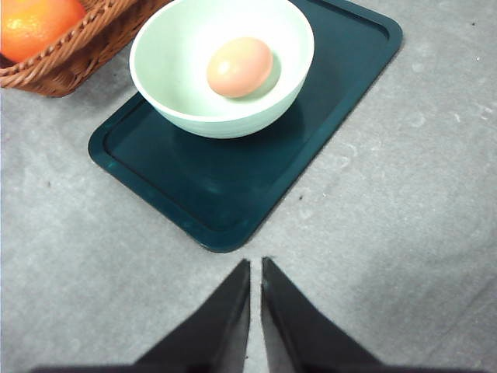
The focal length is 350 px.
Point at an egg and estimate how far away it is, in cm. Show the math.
Position in the image: (238, 67)
Endpoints: (211, 88), (267, 46)
Size in pixels = √((267 − 211)² + (88 − 46)²) = 70 px
Real size ≈ 5.6 cm
Distance from the camera = focal length × real size / size in pixels = 350 × 5.6 / 70 = 28.0 cm
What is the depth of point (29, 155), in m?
0.304
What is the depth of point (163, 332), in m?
0.233
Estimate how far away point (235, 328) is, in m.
0.083
